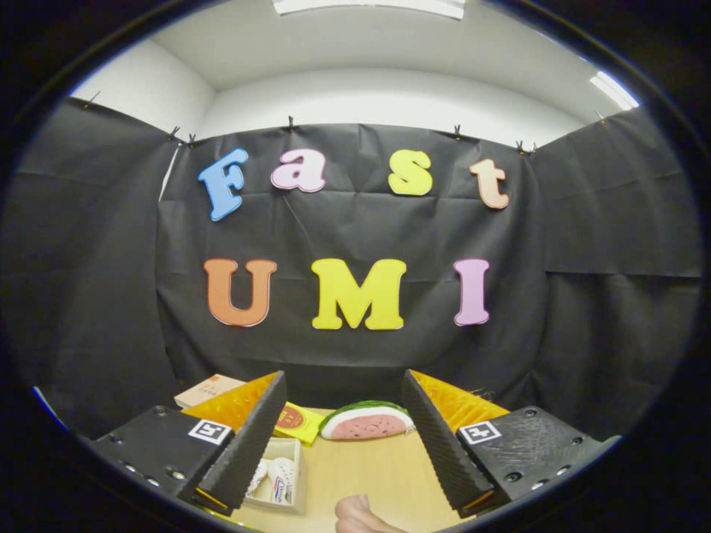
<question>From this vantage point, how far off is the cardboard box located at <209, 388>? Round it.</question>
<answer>62cm.</answer>
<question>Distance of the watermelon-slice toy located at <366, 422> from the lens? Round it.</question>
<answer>55cm.</answer>
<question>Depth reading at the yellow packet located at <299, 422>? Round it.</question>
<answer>58cm.</answer>
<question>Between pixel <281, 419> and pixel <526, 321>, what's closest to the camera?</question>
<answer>Pixel <281, 419>.</answer>
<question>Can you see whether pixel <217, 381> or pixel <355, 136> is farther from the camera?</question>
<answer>Pixel <355, 136>.</answer>
